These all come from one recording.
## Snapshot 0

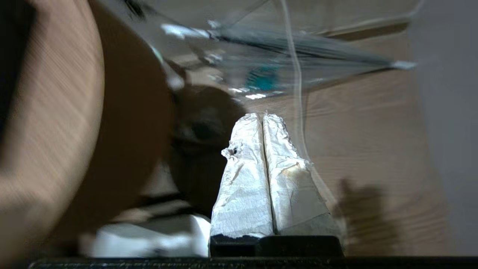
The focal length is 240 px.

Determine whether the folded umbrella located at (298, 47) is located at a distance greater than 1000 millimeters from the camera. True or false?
False
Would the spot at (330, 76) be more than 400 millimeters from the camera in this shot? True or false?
True
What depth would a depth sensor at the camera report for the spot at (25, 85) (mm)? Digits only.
274
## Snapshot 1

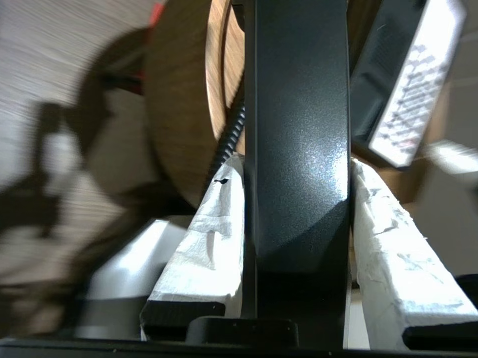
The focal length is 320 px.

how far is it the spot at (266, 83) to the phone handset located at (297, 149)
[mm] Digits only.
20
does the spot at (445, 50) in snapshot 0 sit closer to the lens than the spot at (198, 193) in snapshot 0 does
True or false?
True
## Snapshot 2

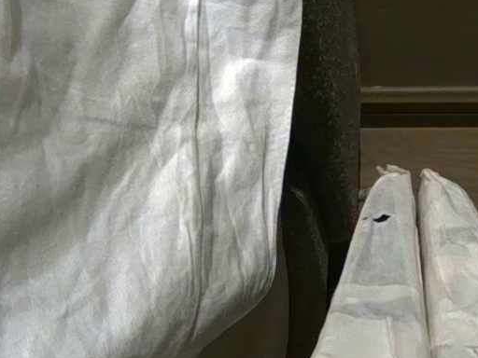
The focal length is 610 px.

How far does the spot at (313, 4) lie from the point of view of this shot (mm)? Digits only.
390
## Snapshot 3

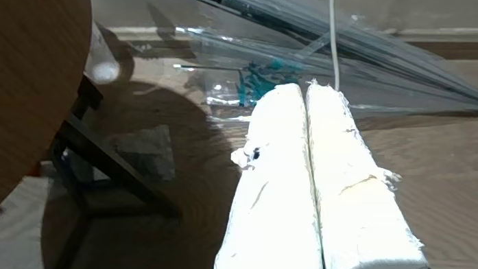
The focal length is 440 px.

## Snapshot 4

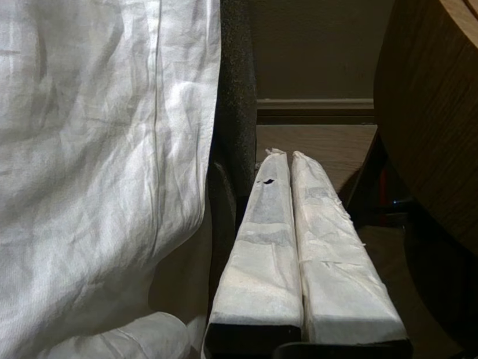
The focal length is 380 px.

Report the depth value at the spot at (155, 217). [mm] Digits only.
197
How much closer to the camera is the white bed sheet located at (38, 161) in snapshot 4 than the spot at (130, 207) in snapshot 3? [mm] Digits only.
584
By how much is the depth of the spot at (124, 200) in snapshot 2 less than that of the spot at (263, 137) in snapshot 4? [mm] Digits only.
672
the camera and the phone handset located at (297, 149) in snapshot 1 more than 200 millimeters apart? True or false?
False
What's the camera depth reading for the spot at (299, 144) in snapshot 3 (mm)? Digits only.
97
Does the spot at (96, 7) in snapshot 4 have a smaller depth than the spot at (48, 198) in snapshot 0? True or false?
True
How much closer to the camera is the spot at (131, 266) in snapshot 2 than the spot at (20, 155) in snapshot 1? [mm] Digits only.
486
